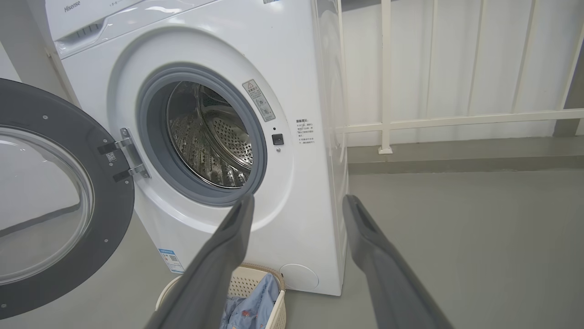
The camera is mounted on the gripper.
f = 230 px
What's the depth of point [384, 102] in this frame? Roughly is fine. That's 118 centimetres.
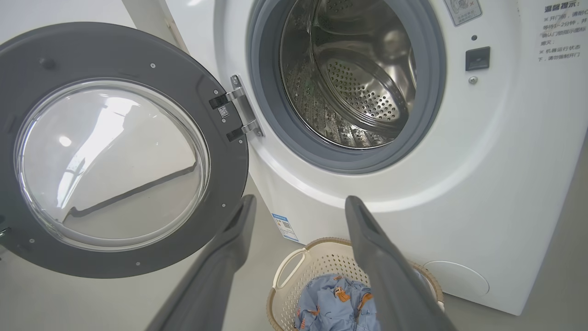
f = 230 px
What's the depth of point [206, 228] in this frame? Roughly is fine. That's 52 centimetres.
